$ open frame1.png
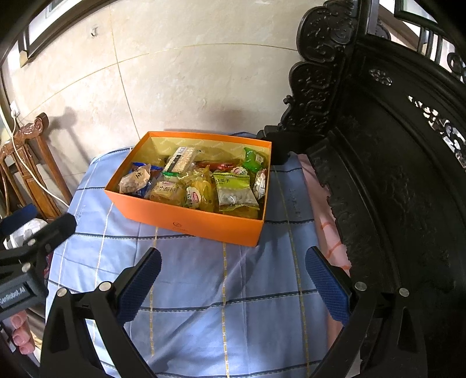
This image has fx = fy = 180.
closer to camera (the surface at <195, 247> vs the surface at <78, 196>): the surface at <195, 247>
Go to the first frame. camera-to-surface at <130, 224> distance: 374 mm
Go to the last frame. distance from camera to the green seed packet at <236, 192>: 326 mm
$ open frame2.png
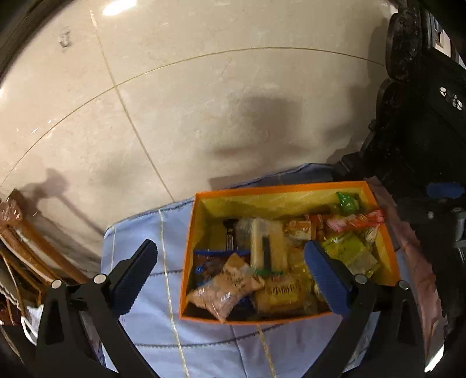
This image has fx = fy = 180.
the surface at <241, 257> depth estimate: 247 mm
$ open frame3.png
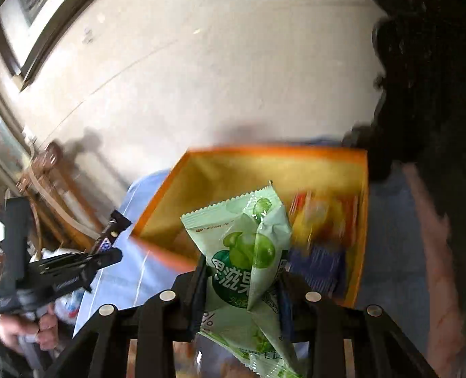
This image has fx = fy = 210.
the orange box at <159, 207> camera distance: 353 mm
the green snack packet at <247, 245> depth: 88 mm
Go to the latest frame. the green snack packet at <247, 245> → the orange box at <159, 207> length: 298 mm
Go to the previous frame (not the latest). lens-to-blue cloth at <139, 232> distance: 396 mm
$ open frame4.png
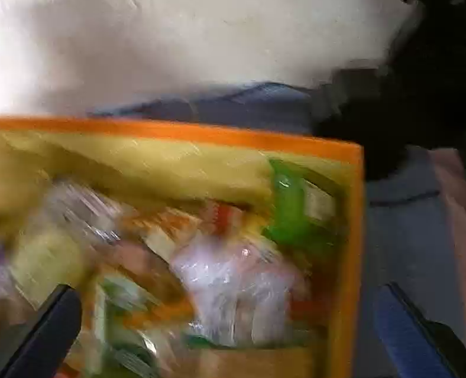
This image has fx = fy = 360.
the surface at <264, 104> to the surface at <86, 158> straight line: 176 mm
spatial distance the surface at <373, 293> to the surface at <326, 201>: 97 mm
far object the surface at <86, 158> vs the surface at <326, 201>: the surface at <86, 158>
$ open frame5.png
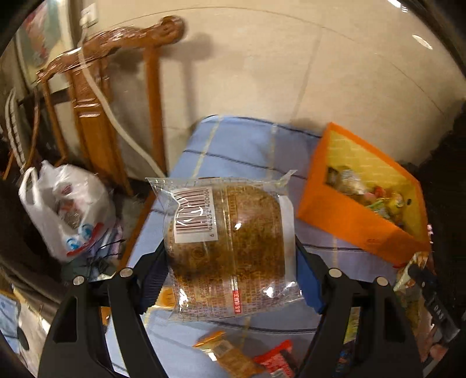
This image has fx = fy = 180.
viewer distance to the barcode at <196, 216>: 95 mm
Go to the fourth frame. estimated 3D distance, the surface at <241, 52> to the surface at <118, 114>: 148 mm
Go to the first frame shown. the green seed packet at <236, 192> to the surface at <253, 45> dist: 345 mm
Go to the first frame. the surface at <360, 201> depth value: 294 mm
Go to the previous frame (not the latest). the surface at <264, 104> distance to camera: 348 mm
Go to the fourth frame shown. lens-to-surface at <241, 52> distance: 314 mm
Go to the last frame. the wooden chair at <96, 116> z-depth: 358 mm
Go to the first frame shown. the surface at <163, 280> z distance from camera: 305 mm
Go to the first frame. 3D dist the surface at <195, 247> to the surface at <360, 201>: 348 mm
